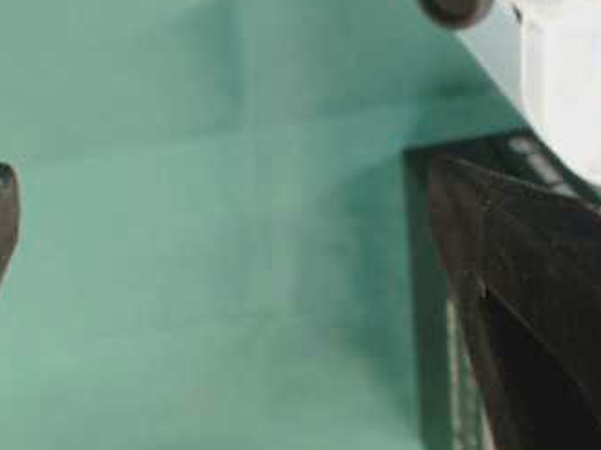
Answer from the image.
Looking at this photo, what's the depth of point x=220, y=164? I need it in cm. 41.6
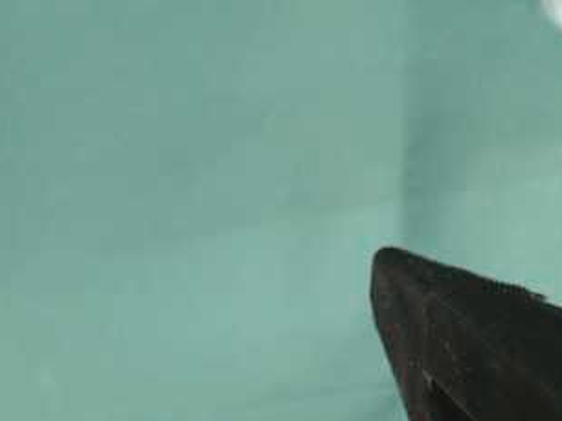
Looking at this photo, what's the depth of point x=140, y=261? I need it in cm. 42.0
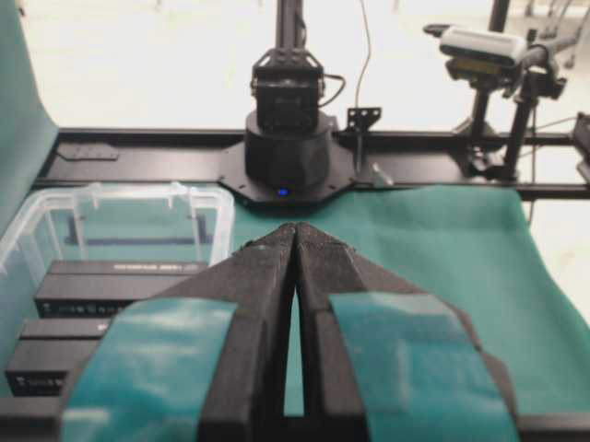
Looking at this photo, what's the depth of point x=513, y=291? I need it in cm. 10.7
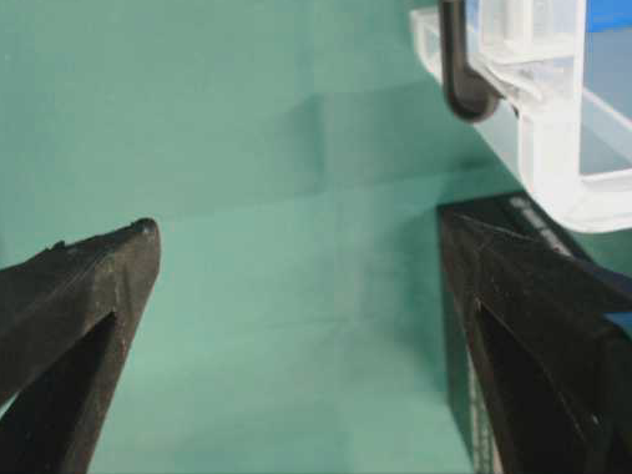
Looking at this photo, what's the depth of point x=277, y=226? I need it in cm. 41.7
